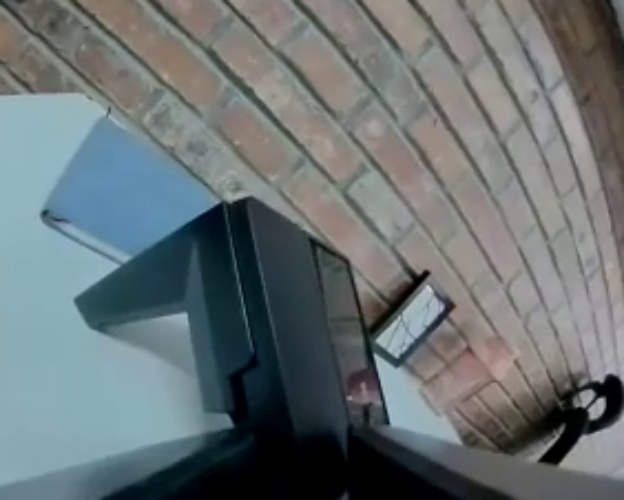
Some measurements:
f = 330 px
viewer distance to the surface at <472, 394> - 53.8 cm
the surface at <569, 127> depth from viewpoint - 46.9 cm
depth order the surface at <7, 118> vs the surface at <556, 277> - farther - The surface at <556, 277>
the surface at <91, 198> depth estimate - 19.9 cm
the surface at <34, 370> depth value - 9.9 cm
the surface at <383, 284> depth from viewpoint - 51.8 cm
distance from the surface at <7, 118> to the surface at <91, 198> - 9.4 cm
